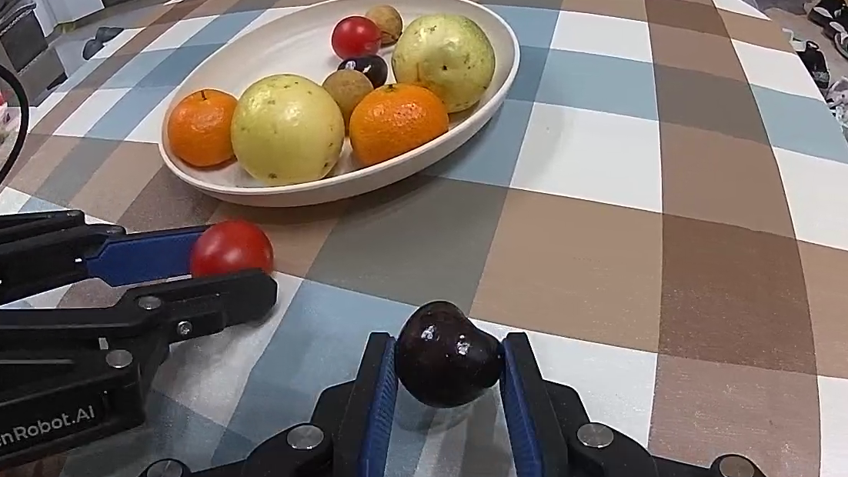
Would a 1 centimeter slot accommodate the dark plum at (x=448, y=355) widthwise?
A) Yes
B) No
B) No

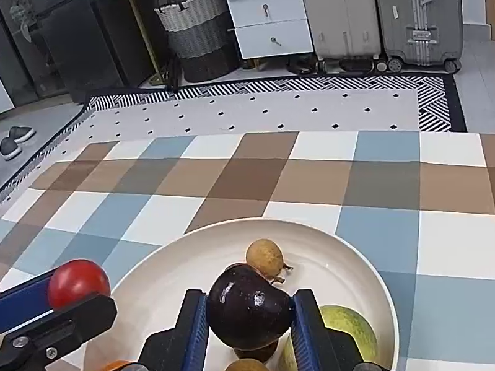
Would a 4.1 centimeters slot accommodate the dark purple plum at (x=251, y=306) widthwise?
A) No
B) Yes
B) Yes

